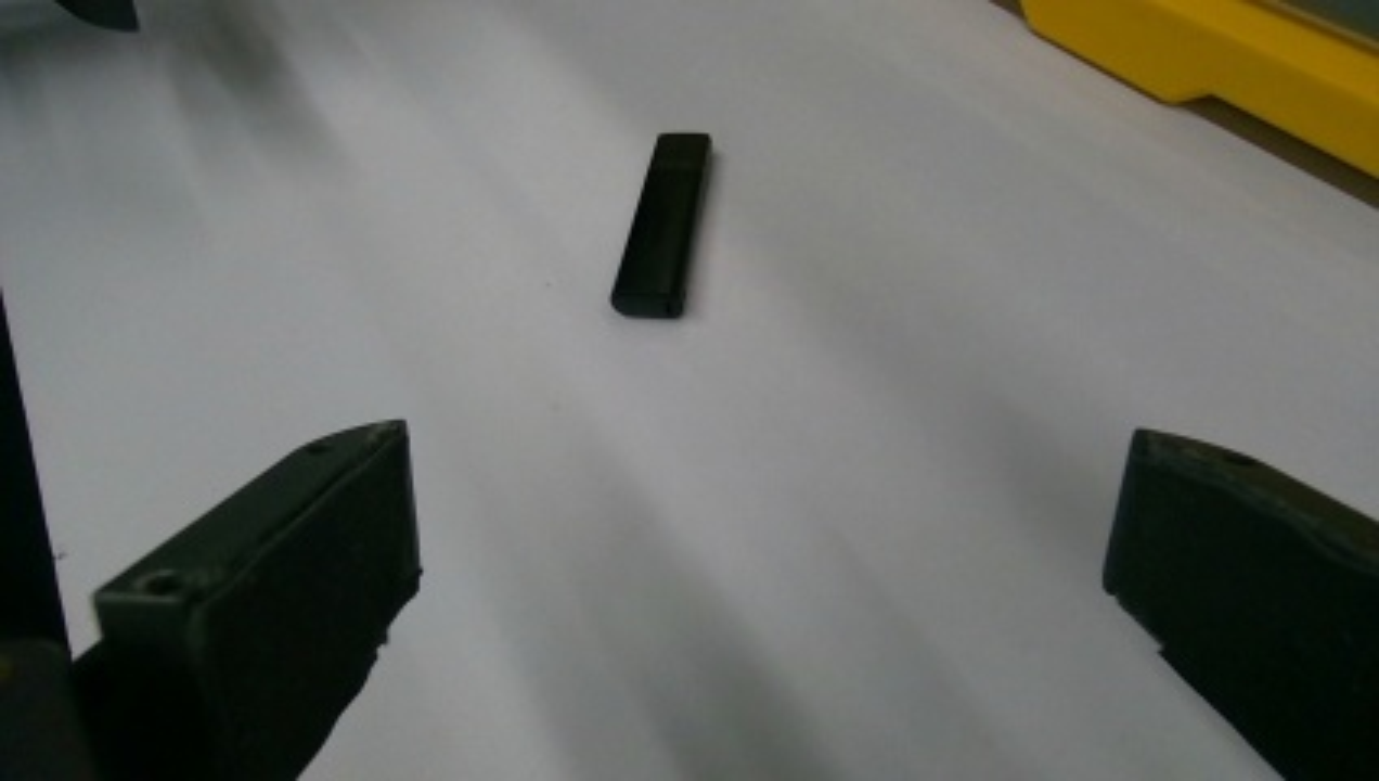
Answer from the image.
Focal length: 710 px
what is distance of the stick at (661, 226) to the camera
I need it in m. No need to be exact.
0.19 m
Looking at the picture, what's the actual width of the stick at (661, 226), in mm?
16 mm
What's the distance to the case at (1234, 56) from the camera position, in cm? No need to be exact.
18 cm
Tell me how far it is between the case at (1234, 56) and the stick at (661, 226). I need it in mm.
151 mm
